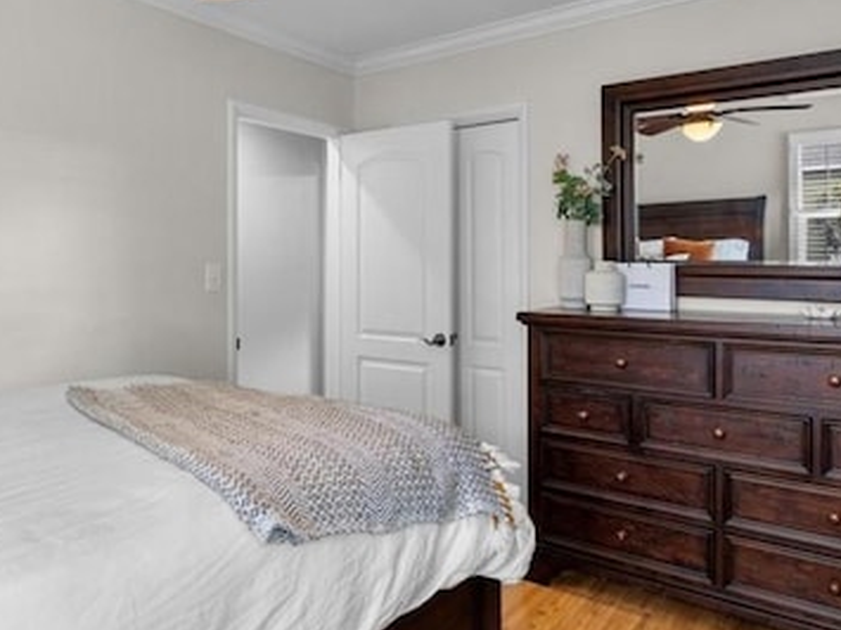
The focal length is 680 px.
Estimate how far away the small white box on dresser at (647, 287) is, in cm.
280.5
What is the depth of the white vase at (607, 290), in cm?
282.2
